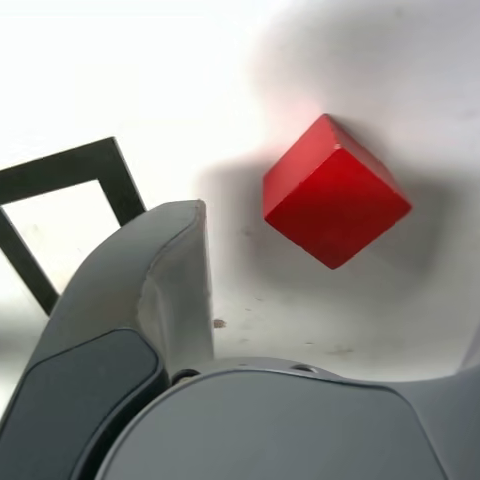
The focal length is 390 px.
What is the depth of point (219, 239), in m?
0.21
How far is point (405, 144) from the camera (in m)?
0.17
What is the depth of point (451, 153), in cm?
17.1
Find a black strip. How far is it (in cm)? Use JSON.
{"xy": [97, 160], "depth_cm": 19.3}
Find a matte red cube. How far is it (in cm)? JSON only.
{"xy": [333, 197], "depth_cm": 14.5}
